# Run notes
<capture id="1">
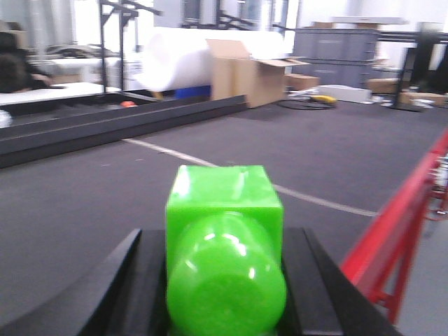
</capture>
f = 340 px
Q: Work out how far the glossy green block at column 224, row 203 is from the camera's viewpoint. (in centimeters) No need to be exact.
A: around 10 centimeters
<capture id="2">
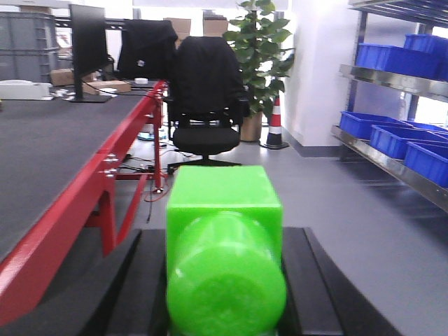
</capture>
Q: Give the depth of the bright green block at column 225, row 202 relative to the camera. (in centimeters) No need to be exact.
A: around 9 centimeters
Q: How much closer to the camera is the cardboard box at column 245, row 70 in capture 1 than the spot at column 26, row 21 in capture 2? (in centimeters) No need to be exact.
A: 41 centimeters
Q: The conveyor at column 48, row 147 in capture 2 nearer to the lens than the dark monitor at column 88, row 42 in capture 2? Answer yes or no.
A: yes
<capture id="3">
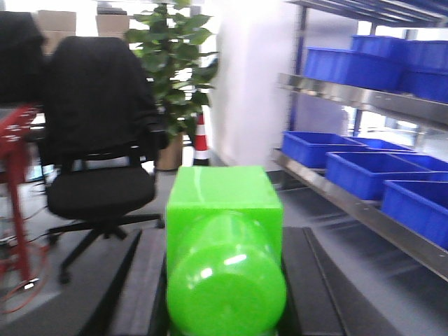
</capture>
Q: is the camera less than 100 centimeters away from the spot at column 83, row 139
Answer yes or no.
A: no
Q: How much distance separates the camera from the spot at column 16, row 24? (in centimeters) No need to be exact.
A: around 150 centimeters
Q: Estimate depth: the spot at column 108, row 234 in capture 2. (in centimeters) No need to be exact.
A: around 114 centimeters
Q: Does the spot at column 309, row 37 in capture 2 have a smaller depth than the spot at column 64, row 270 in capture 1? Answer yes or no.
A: no
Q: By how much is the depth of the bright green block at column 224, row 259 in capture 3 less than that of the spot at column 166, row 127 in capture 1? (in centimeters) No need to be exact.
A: 132 centimeters
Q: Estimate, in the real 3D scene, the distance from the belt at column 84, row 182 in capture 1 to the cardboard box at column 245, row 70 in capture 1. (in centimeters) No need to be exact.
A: around 108 centimeters
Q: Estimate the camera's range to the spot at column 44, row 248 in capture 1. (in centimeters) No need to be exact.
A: around 61 centimeters
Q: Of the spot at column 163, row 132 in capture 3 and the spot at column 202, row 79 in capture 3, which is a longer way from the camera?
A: the spot at column 202, row 79 in capture 3
